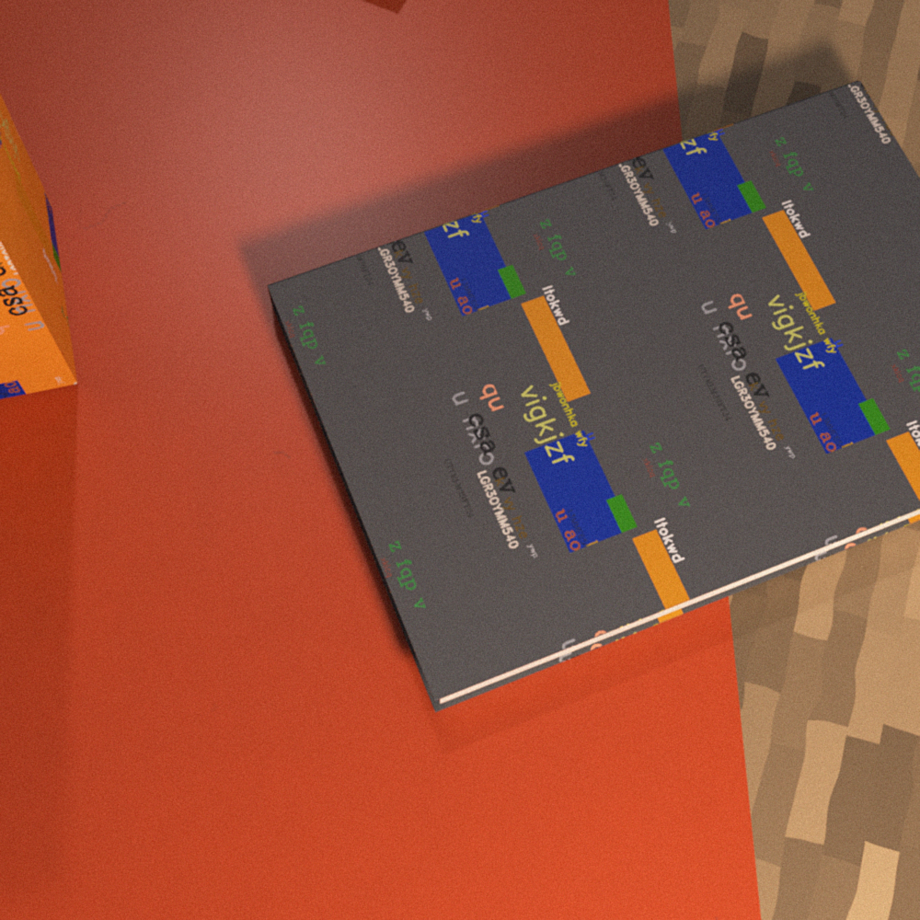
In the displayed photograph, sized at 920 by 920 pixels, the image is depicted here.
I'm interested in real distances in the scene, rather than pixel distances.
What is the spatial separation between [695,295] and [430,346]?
7.8cm

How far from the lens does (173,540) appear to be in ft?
1.38

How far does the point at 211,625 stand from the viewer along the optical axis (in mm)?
410

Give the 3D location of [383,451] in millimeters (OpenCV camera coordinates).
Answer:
(-21, -2, 415)

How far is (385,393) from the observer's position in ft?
1.38

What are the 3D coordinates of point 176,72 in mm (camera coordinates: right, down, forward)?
(-90, -123, 480)

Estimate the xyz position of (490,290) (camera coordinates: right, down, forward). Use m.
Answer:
(0.009, -0.049, 0.434)

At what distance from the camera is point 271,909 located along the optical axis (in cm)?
38.1

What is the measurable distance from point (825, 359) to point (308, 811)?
0.621 ft

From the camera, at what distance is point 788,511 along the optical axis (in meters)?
0.41

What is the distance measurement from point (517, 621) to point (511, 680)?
0.02 metres

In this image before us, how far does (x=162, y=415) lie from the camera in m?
0.43

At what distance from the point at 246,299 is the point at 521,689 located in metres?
0.14

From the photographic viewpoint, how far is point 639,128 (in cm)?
47.2

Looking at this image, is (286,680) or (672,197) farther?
(672,197)

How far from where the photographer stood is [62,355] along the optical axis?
42.0cm

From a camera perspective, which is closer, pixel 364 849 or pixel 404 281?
pixel 364 849

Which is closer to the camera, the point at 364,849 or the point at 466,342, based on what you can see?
the point at 364,849

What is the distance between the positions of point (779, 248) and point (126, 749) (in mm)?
231

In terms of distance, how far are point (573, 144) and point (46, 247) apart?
163 mm

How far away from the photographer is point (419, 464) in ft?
1.36
